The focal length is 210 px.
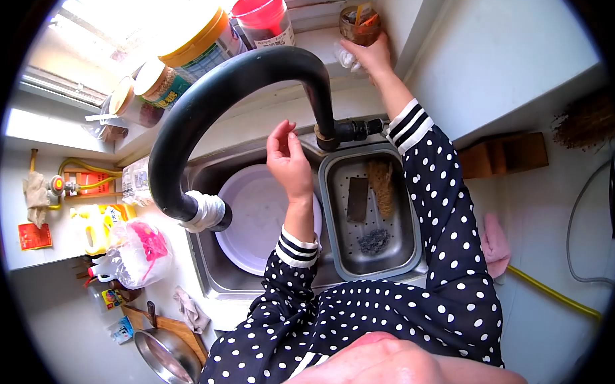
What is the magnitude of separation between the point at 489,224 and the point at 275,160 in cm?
51.4

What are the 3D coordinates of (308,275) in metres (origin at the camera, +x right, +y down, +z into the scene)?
(0.002, 0.148, 0.342)

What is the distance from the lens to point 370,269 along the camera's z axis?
52.9cm

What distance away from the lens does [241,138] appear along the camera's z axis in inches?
19.11

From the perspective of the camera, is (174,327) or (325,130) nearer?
(325,130)

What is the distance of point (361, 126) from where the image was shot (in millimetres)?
387

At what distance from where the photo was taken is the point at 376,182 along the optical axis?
1.667 feet

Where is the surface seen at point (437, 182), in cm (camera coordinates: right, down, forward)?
(16.5, -1.2, 22.1)

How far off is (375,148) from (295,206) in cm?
26.4

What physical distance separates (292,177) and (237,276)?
43.7cm

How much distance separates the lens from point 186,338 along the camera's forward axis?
0.448 metres

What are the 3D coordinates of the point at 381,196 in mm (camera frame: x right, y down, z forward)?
(188, 11, 498)

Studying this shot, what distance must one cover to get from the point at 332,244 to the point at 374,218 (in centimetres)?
15.5

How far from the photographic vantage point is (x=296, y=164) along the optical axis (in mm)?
301

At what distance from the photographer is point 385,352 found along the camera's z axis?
0.210 ft

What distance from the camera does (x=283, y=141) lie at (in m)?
0.318

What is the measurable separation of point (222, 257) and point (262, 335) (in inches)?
17.32

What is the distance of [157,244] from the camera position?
1.379ft

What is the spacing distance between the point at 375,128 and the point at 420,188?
0.161 meters
